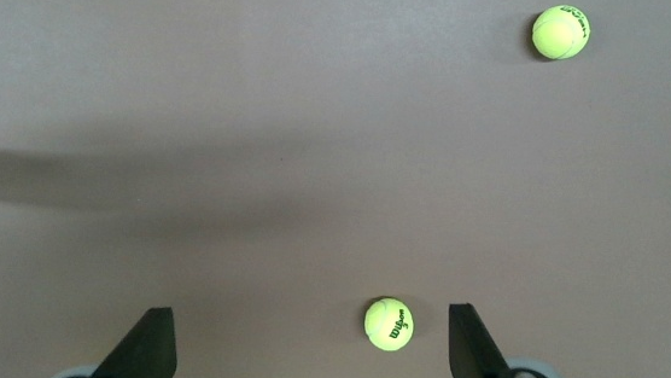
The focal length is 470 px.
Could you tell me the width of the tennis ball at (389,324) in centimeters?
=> about 7.1 centimetres
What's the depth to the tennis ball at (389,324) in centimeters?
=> about 63.3 centimetres
